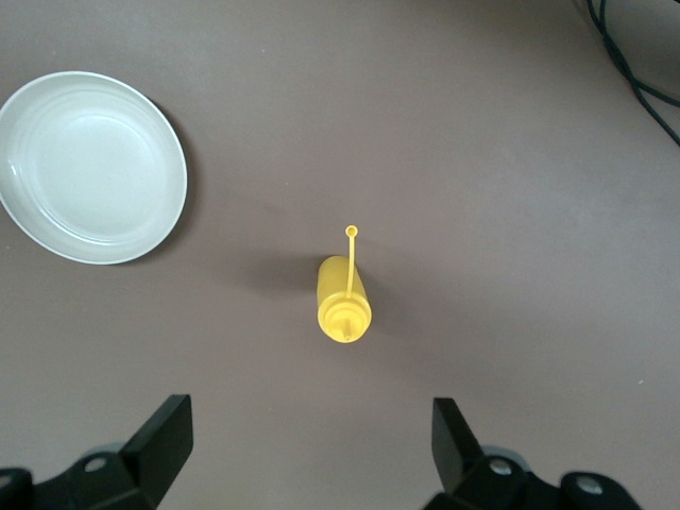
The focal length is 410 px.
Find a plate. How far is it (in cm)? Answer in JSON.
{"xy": [92, 165], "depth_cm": 44.7}
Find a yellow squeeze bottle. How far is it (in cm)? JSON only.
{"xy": [341, 294], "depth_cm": 36.7}
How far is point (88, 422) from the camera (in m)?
0.526
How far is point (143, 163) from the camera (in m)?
0.449
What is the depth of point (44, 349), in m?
0.499
